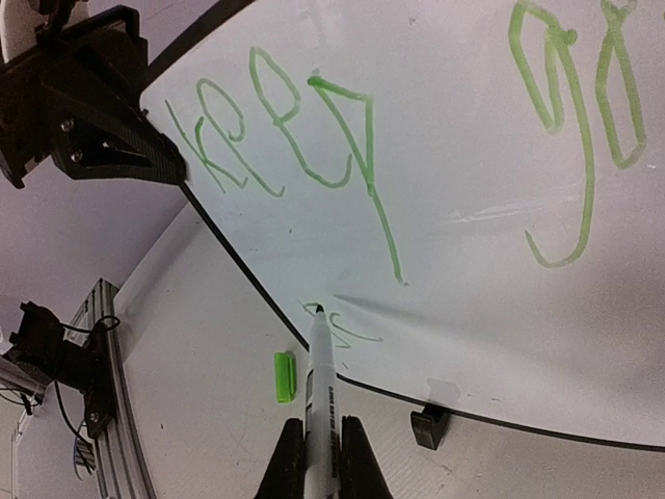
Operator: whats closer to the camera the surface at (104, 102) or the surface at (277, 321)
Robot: the surface at (104, 102)
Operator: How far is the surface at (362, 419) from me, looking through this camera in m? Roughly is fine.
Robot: 0.22 metres
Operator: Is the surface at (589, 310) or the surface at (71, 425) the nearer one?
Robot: the surface at (589, 310)
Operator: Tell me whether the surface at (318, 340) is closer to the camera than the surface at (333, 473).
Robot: nope
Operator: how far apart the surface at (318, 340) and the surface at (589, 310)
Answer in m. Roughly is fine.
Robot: 0.09 metres
